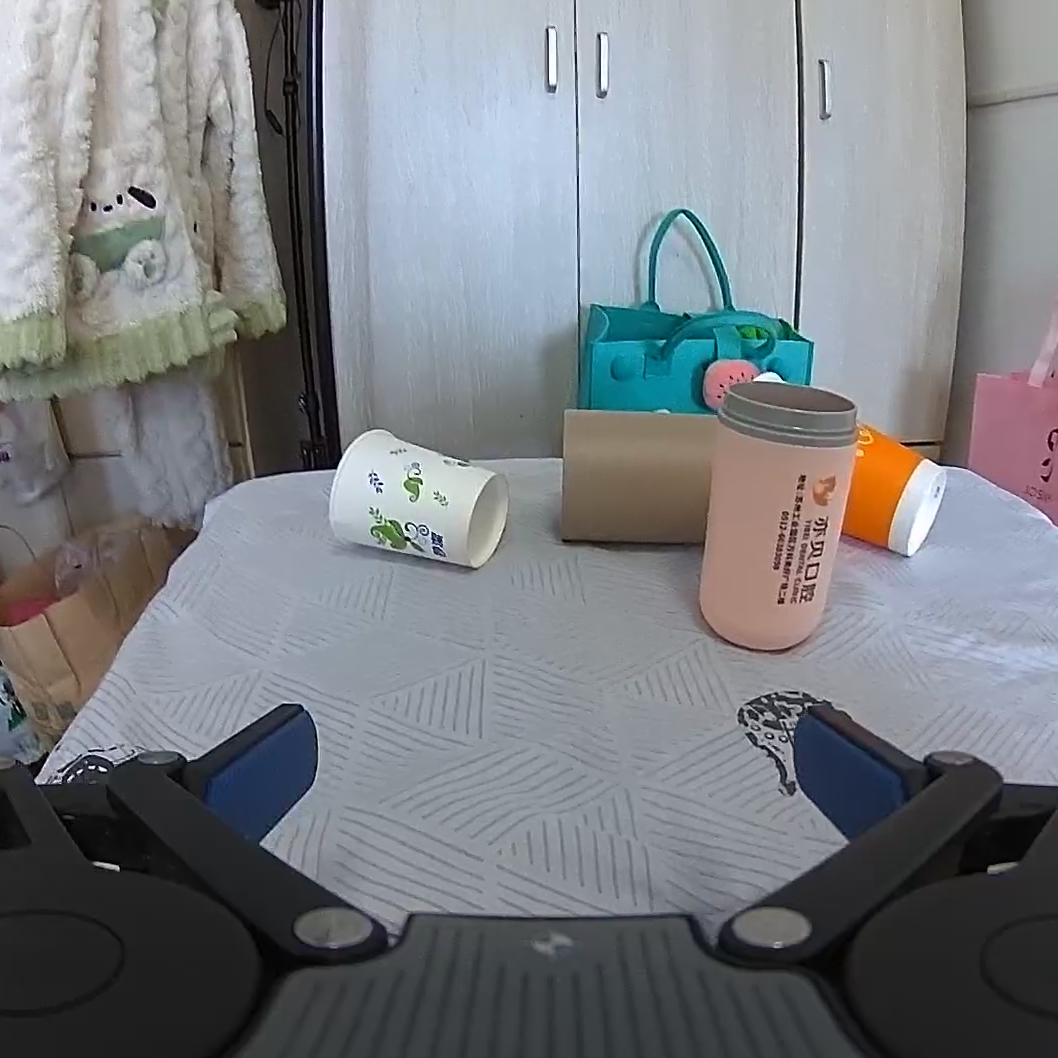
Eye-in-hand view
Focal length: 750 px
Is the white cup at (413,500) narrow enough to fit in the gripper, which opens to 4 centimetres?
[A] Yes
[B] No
[B] No
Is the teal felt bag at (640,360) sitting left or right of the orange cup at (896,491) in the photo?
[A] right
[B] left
[B] left
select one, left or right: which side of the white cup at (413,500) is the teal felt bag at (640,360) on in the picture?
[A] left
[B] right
[B] right
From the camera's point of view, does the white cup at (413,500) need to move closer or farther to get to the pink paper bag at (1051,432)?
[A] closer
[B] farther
[B] farther
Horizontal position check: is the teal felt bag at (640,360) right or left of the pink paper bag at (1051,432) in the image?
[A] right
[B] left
[B] left
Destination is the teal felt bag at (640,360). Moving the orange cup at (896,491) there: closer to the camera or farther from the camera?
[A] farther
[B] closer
[A] farther
